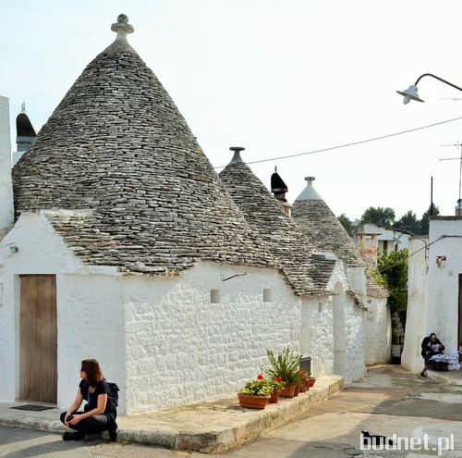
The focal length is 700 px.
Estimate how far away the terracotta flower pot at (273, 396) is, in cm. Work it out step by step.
Edges: (275, 389), (273, 403)
Physical size ≈ 22.8 cm
Apparent size = √((275 - 273)² + (403 - 389)²) = 14 px
Depth = focal length × physical size / apparent size = 700 × 22.8 / 14 = 1140.0 cm
